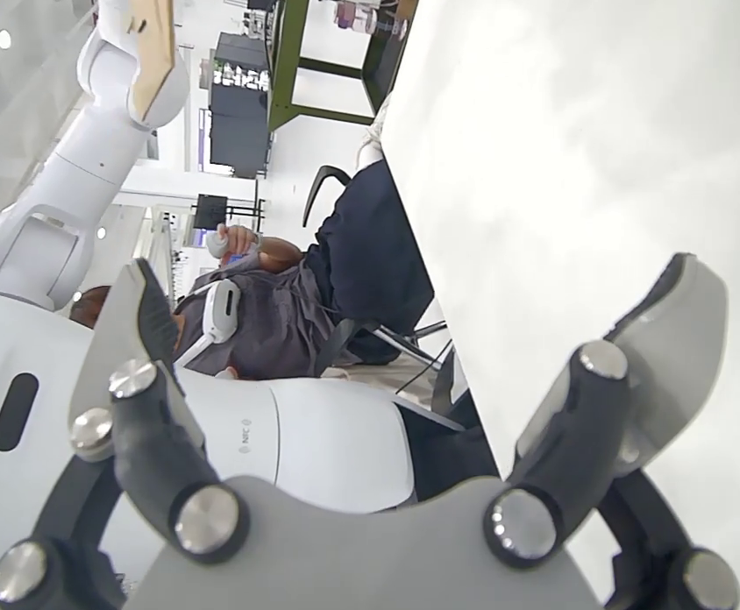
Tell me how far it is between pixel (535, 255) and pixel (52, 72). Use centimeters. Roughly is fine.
781
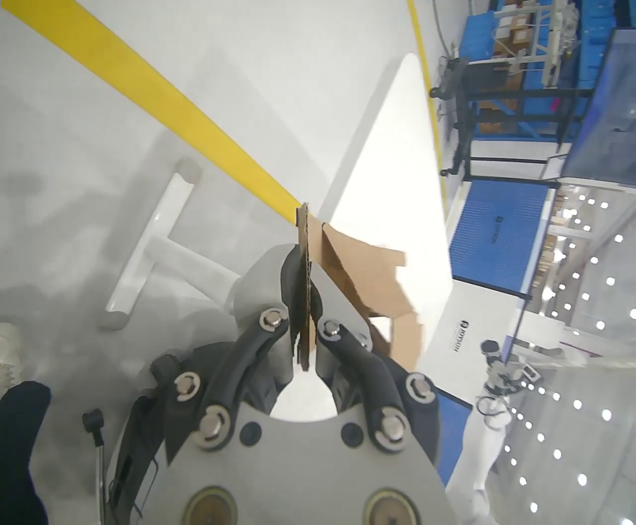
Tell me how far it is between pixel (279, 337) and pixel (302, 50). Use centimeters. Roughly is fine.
112
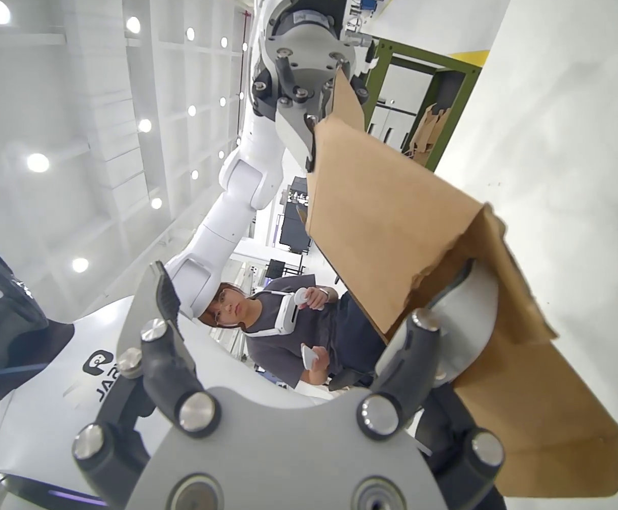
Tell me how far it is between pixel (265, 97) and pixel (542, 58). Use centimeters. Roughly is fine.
43
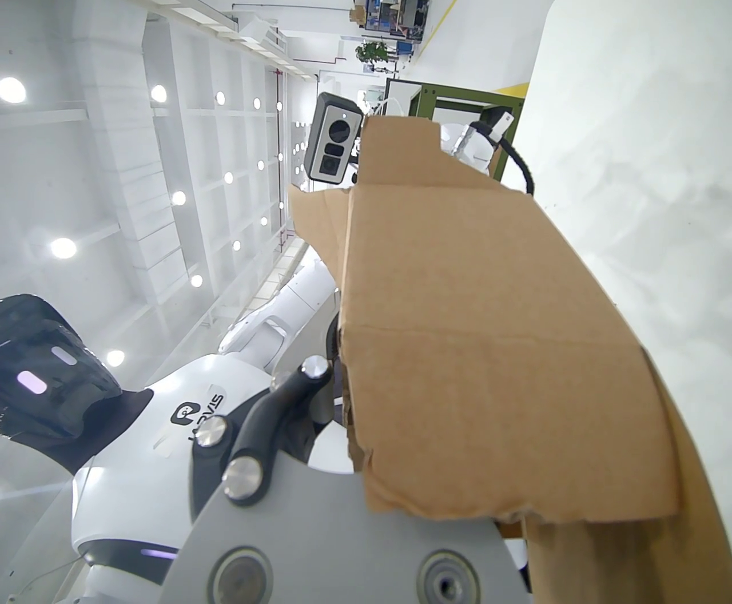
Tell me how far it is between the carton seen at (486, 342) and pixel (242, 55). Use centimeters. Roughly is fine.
823
